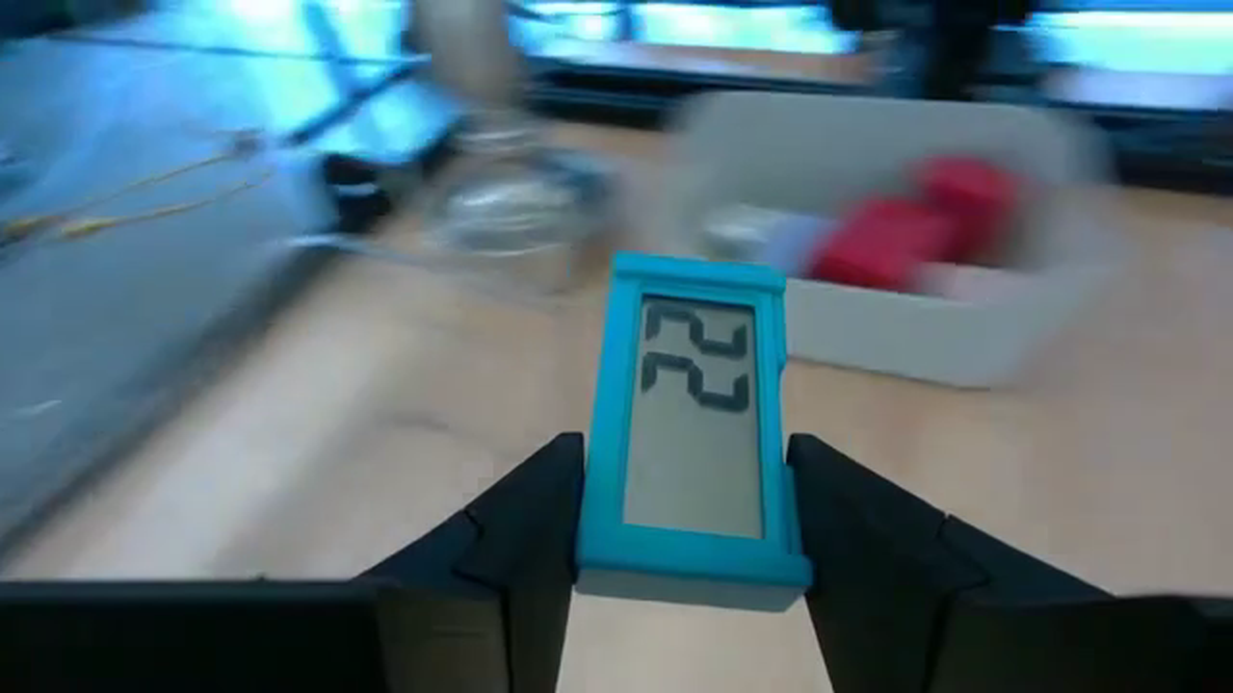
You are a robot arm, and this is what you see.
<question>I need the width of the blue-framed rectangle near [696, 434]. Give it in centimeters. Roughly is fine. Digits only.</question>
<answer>3</answer>
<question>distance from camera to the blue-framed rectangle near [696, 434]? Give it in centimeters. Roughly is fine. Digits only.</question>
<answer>10</answer>
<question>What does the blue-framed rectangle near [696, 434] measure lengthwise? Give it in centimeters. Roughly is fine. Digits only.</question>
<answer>6</answer>
